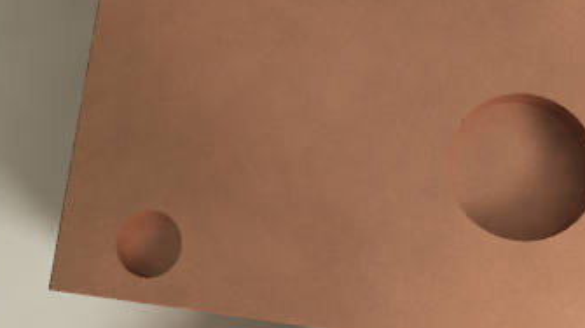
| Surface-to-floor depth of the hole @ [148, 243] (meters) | 0.007 |
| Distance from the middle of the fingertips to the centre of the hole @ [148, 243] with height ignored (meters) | 0.037 |
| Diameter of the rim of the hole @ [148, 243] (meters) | 0.015 |
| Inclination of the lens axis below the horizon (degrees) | 82 |
